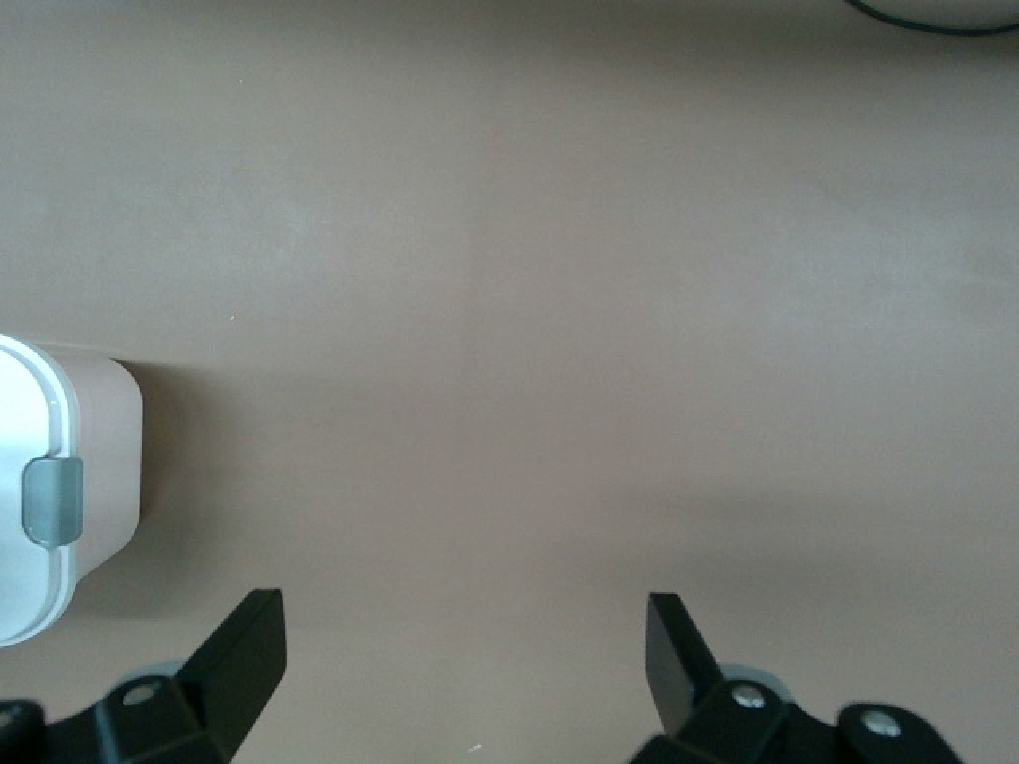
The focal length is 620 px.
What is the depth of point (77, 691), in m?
0.614
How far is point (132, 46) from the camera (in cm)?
56.8
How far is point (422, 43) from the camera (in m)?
0.571
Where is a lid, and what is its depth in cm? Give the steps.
Pixel: (40, 465)
Edges: (41, 350), (41, 631)
Apparent size = 631 − 350 = 281 px
True size ≈ 21.5 cm
Distance from the camera = focal length × true size ÷ apparent size = 620 × 21.5 ÷ 281 = 47.4 cm
